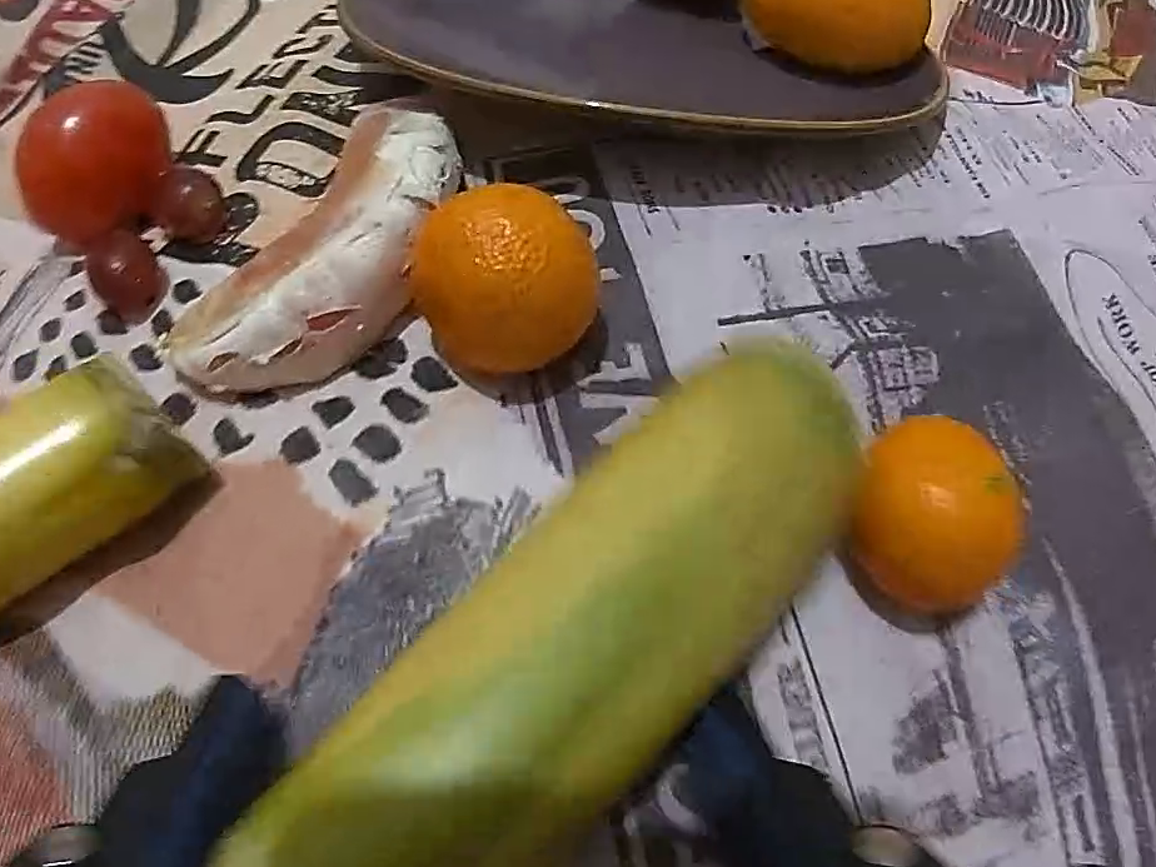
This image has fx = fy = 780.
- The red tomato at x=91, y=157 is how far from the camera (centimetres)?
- About 18.0 centimetres.
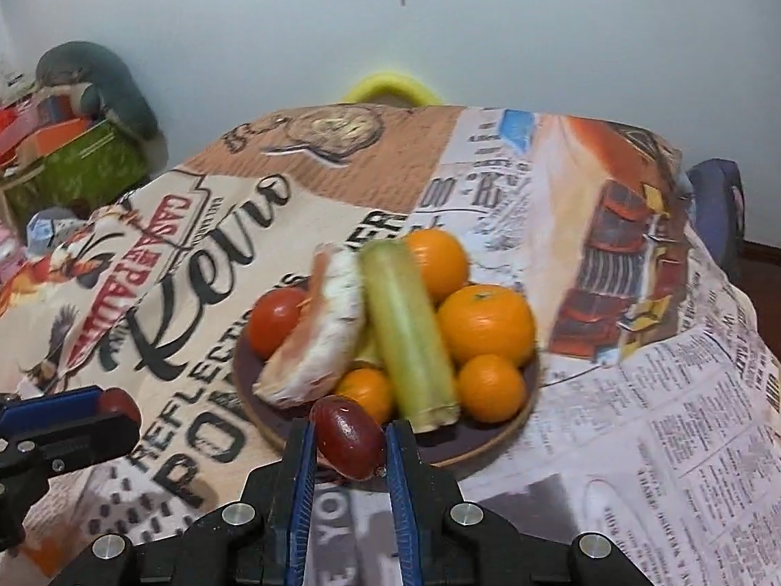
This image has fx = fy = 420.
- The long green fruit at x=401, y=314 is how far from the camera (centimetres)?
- About 22.2 centimetres.
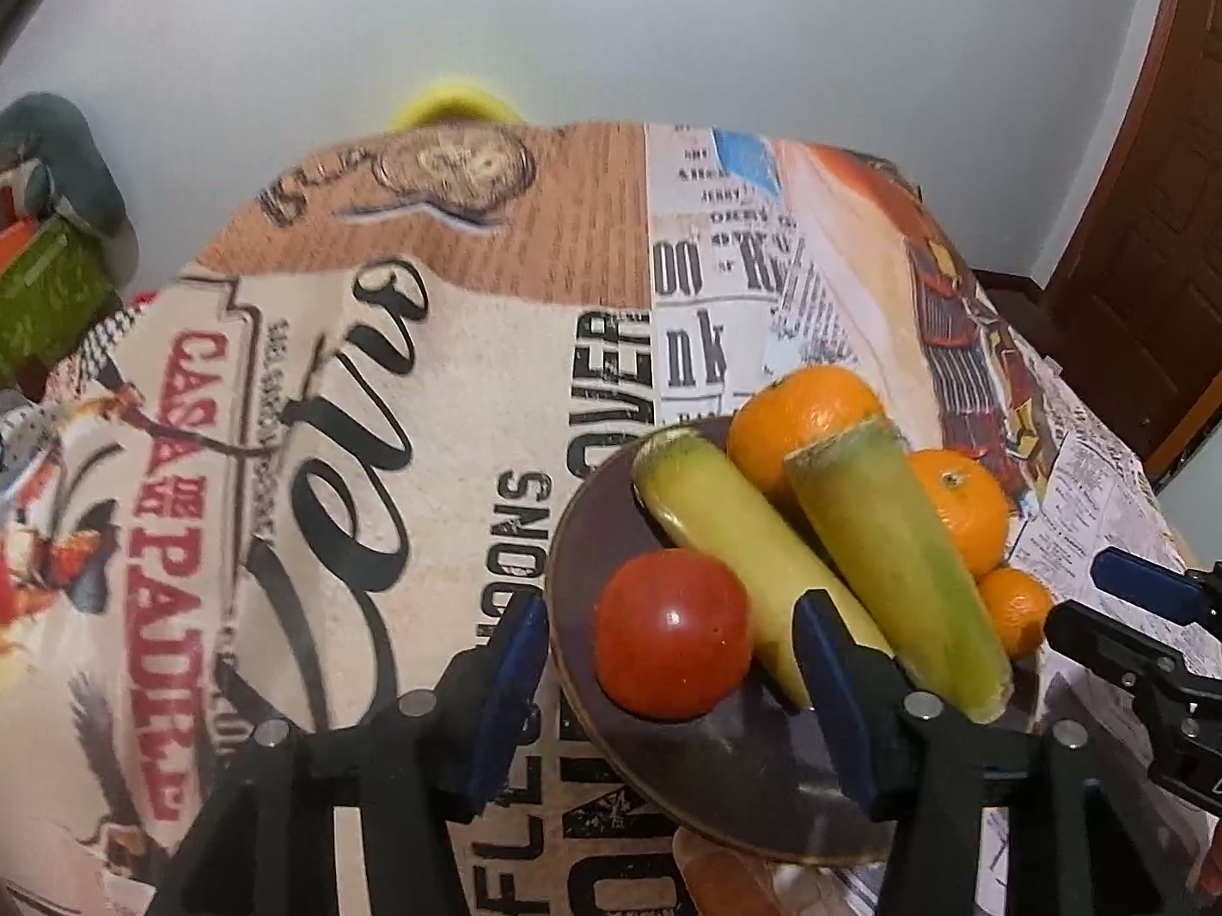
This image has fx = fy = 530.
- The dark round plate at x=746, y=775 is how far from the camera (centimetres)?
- About 13.6 centimetres.
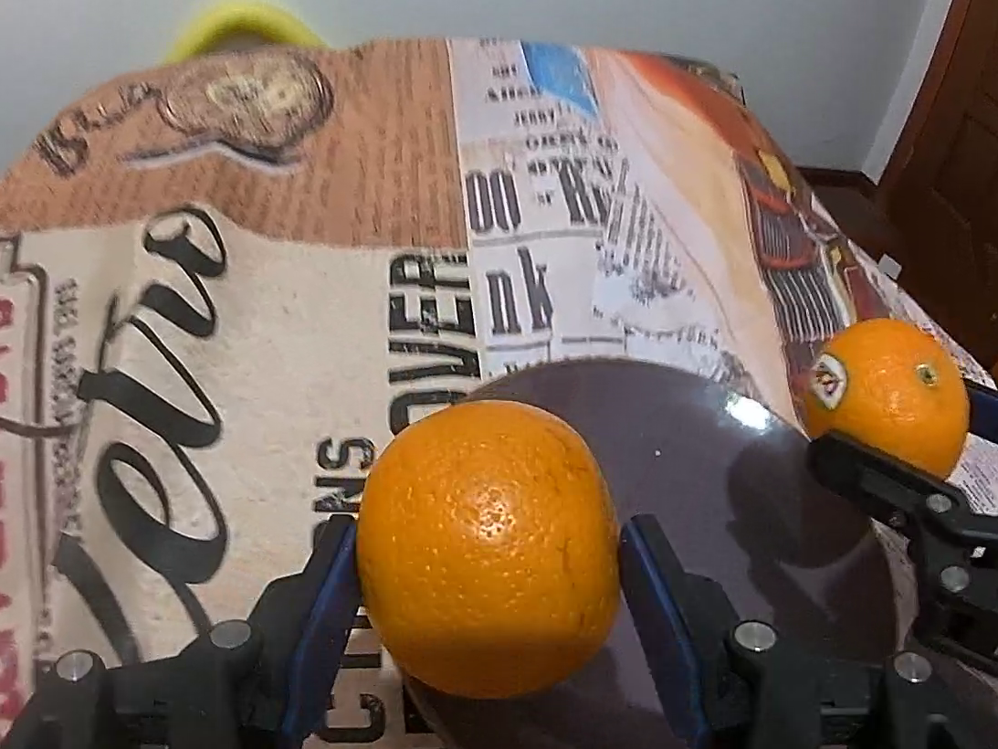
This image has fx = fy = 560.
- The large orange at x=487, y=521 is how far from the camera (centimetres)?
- About 9.9 centimetres.
